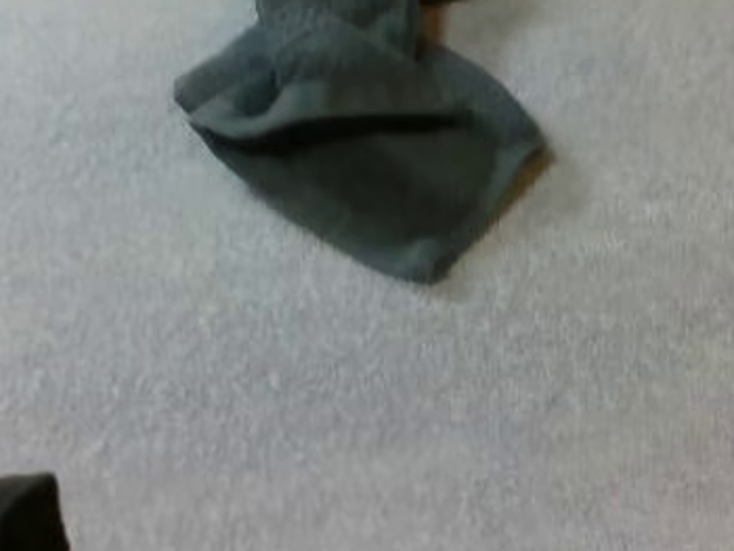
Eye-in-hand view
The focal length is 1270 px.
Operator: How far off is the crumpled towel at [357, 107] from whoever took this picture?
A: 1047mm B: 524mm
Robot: B
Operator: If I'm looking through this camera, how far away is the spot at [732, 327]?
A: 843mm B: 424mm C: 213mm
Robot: B
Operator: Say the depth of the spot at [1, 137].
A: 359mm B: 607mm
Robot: B
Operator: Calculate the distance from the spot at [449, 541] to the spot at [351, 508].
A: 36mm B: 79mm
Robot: A
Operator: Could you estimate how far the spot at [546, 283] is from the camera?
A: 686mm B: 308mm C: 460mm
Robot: C
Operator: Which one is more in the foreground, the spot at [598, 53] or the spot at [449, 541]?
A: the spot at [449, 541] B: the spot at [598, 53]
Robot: A
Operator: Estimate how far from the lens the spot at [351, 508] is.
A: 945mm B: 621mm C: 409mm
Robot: C
